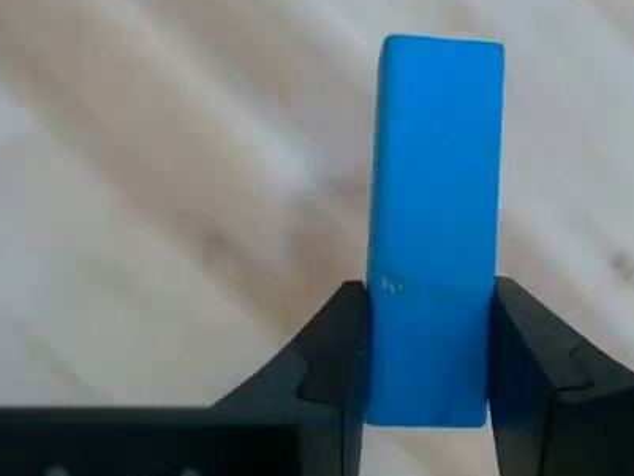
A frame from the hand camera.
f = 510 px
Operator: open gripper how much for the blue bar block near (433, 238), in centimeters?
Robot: 2.4 centimeters
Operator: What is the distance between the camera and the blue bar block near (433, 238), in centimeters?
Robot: 10.0 centimeters
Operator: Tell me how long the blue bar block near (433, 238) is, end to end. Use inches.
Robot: 3.0 inches
